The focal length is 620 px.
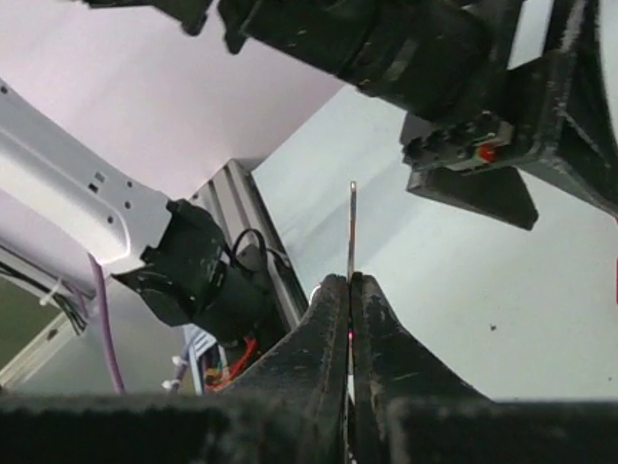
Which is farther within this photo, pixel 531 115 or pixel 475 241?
pixel 475 241

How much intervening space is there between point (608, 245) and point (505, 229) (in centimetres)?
8.4

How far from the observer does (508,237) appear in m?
0.458

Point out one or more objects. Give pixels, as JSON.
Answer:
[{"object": "key", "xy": [352, 226]}]

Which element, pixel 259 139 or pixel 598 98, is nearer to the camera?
pixel 598 98

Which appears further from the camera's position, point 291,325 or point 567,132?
point 291,325

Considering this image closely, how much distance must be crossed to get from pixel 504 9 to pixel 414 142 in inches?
3.10

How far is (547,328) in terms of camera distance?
0.395 m

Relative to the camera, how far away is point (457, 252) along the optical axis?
485mm

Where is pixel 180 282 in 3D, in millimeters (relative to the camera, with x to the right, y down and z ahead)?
(-103, 41, 510)

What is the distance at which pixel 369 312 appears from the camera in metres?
0.112

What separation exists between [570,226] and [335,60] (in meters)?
0.241

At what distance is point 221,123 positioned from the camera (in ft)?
2.717

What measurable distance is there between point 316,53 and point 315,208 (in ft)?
1.268

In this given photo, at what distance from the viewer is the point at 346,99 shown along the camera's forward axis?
2.455 feet

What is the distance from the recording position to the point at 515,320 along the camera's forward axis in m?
0.414

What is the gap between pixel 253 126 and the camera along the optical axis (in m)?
0.843

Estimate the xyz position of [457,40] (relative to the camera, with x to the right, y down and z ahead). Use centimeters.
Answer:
(6.8, -8.7, 27.4)
